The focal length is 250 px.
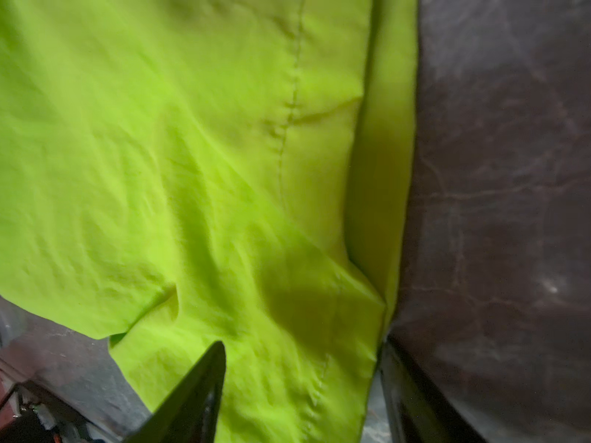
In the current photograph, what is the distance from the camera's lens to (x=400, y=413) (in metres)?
0.063

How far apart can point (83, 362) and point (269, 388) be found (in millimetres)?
268

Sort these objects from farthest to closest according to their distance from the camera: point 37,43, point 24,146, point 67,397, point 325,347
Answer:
1. point 67,397
2. point 24,146
3. point 37,43
4. point 325,347

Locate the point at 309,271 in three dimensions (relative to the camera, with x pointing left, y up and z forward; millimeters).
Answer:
(-5, -17, 95)

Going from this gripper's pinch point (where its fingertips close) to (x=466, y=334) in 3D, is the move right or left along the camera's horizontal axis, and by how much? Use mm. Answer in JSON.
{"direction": "right", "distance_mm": 55}

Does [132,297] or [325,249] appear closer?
[325,249]

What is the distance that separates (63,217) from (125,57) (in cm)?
11.4

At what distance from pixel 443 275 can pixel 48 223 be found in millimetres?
232

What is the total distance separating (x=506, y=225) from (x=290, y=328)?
7.9 centimetres

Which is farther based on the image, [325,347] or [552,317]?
[325,347]

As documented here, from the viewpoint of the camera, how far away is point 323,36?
0.229 feet

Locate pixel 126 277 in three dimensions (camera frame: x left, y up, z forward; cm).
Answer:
(9.8, -3.0, 14.9)

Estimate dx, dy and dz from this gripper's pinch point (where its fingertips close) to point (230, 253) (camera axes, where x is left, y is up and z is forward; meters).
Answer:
(0.029, 0.035, 0.014)

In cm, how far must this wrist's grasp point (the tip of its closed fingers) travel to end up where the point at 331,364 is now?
1.3

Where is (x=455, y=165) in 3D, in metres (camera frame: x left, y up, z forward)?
(-0.047, 0.016, 0.072)

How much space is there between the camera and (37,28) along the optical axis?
0.120 m

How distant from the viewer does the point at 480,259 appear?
75mm

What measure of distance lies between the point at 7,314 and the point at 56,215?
36.7 centimetres

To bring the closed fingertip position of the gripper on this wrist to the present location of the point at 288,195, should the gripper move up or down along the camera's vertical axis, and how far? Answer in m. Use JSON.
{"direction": "up", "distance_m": 0.056}

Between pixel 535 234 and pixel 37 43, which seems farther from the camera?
pixel 37 43

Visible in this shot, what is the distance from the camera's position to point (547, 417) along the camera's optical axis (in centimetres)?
7.6

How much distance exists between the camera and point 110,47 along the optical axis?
10.5 centimetres

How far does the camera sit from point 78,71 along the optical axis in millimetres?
117

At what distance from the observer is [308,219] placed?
84mm

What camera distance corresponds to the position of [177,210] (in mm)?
112

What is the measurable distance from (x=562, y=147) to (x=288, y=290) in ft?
0.295

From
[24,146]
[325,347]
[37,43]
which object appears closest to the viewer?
[325,347]
